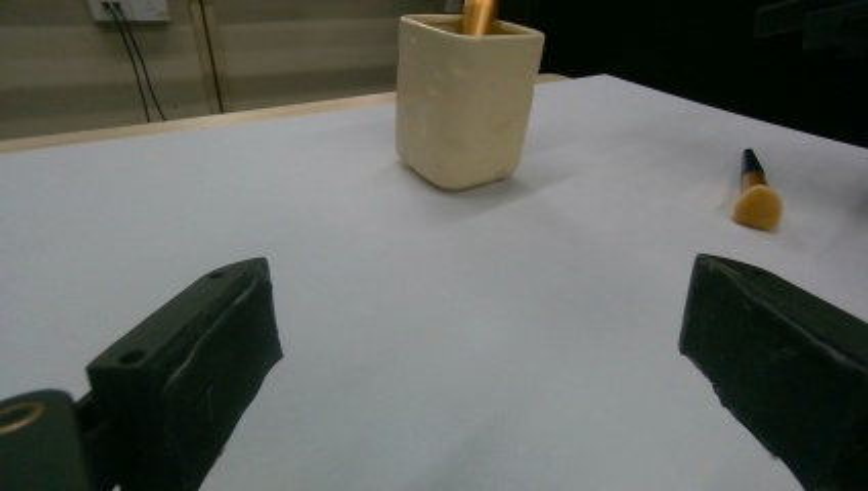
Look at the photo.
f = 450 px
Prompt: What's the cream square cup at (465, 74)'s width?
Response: 9.6 cm.

